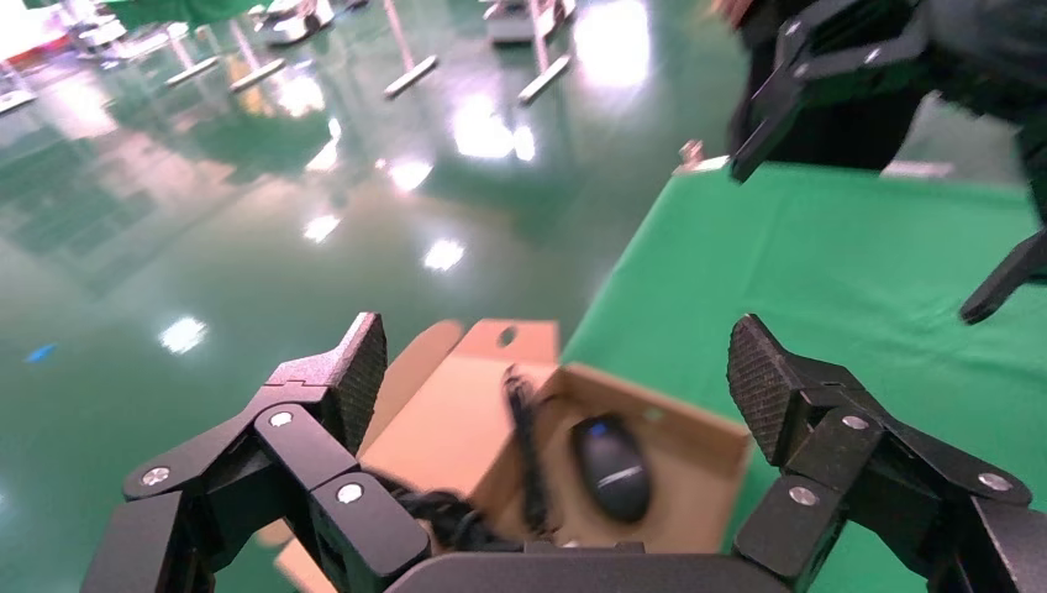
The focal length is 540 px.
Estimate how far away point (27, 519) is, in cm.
140.7
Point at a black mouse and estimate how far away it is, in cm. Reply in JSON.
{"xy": [613, 466], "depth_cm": 45.2}
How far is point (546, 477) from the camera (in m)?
0.479
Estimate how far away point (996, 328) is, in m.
0.501
